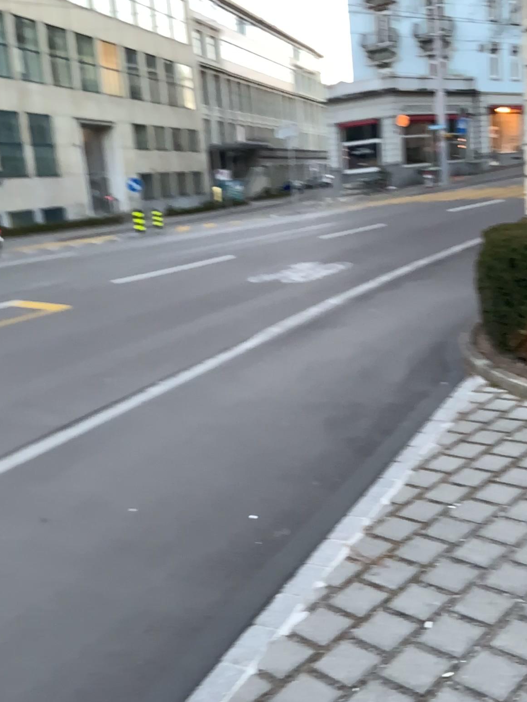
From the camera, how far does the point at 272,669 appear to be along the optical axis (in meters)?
2.34

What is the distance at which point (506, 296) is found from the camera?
463 cm

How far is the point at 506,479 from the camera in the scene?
11.1 ft

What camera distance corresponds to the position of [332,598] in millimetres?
2669

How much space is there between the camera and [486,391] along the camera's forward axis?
4.60 m

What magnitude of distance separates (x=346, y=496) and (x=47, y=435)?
244 centimetres

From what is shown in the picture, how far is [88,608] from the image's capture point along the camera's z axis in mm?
2817

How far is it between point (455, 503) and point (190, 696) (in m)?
1.50

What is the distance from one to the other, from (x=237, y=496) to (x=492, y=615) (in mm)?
1496

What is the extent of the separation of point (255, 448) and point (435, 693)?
219 cm

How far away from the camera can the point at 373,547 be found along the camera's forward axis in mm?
2983

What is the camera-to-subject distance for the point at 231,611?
2677mm

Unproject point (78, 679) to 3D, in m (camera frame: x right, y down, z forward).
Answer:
(-0.60, 1.07, 2.41)

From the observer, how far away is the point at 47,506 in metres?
3.82

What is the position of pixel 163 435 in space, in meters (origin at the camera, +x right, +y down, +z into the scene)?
(-0.64, 0.54, 4.68)

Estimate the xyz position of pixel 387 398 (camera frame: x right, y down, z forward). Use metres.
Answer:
(0.81, 0.31, 4.74)

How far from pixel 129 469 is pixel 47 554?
3.08 feet
